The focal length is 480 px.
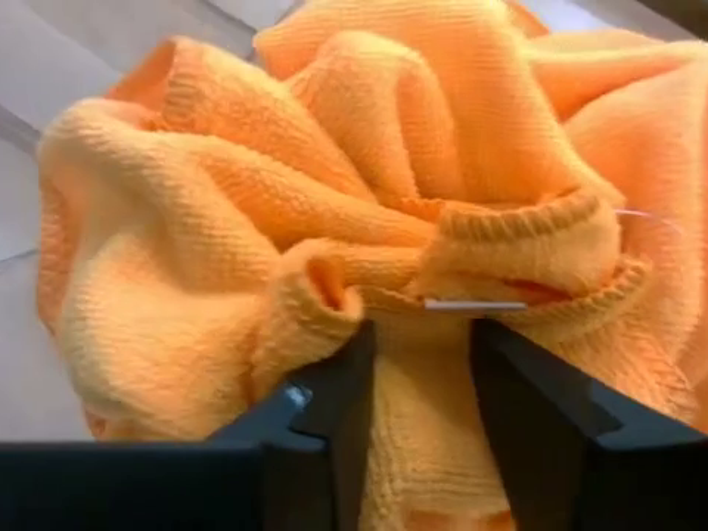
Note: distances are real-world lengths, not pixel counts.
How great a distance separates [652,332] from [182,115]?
0.350 feet

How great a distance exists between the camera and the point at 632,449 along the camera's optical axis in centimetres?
5.2

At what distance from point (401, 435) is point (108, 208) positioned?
0.074 m

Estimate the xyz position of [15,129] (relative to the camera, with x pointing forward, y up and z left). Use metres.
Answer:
(0.228, 0.062, 0.154)

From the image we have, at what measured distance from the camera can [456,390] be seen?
9.9 cm

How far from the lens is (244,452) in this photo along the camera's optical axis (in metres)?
0.035

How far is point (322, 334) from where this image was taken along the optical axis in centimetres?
8.2

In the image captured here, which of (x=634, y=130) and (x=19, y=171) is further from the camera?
(x=19, y=171)

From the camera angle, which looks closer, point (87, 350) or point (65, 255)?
point (87, 350)

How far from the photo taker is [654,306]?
0.312 feet

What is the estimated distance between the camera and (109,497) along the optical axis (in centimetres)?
3.6

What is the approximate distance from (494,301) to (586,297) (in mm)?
18

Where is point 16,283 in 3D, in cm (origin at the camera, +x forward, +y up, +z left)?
(21.2, -0.8, 14.2)

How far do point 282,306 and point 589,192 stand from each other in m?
0.060

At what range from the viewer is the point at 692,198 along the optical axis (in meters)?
0.097

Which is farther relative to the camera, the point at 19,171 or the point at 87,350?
the point at 19,171

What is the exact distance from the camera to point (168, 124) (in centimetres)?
10.1

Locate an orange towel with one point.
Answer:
[437, 221]
